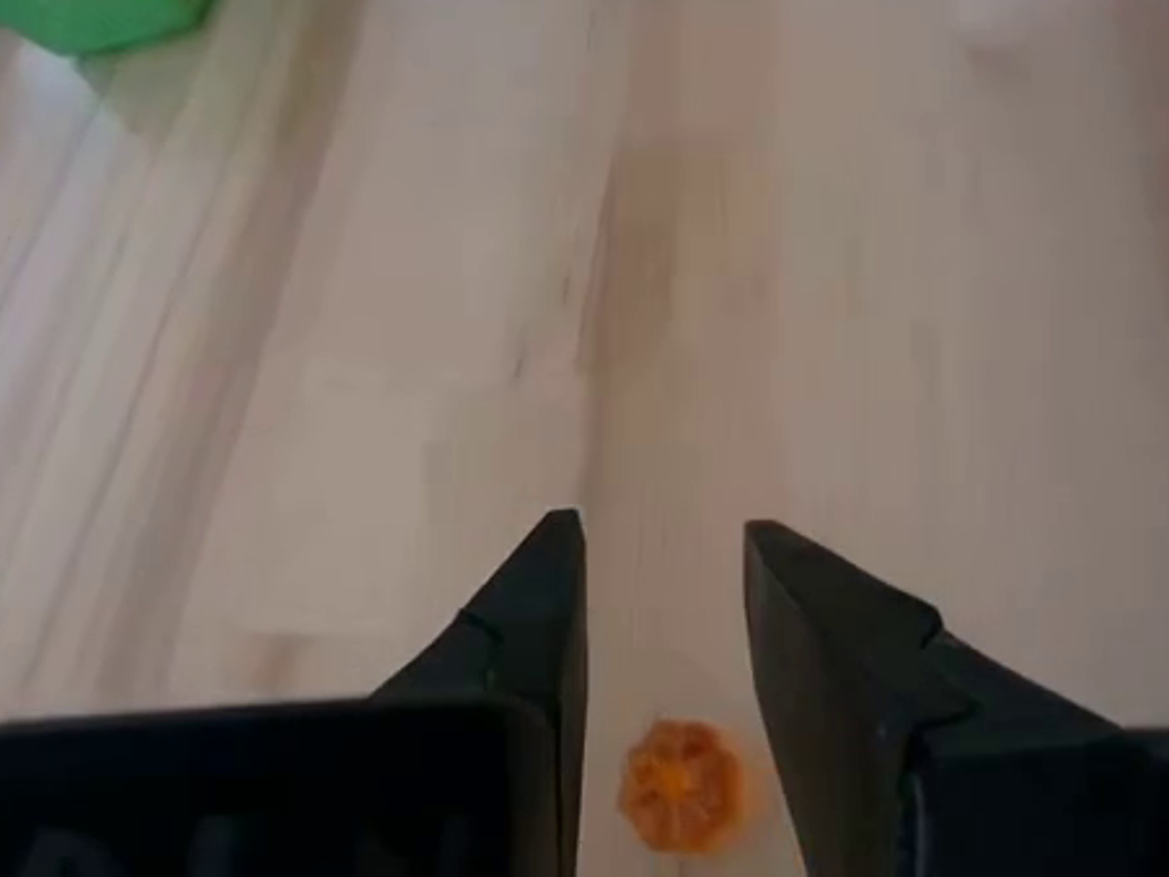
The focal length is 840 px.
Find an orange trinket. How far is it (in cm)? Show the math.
Position in the image: (678, 787)
Edges: (624, 780), (740, 794)
Size in pixels = √((740 - 624)² + (794 - 780)²) = 117 px
Real size ≈ 2.2 cm
Depth = focal length · real size / size in pixels = 840 · 2.2 / 117 = 15.8 cm
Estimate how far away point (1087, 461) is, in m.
0.16
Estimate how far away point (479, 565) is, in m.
0.20
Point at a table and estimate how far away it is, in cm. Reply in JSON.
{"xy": [914, 335], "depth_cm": 18.0}
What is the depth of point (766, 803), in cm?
15.3
